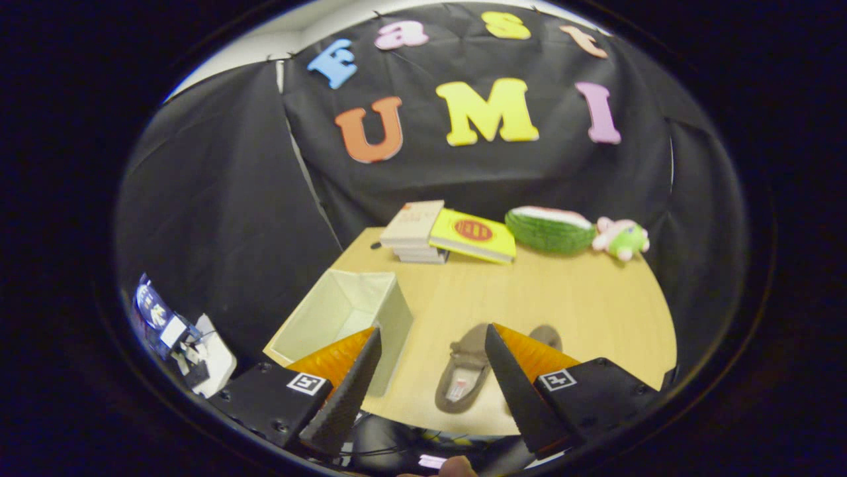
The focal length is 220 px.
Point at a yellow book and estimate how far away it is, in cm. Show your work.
Location: (474, 235)
Edge pixels: (433, 225), (515, 247)
Apparent span = √((515 − 433)² + (247 − 225)²) = 85 px
Real span ≈ 25.9 cm
Depth = focal length × real span / apparent span = 220 × 25.9 / 85 = 67.0 cm
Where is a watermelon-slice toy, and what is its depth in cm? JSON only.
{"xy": [549, 229], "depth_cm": 55.5}
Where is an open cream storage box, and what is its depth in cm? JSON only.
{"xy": [345, 311], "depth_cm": 51.1}
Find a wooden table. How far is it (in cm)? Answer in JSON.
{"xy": [562, 291], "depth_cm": 46.8}
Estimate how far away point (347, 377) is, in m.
0.080
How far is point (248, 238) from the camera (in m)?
0.745
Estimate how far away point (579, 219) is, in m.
0.539
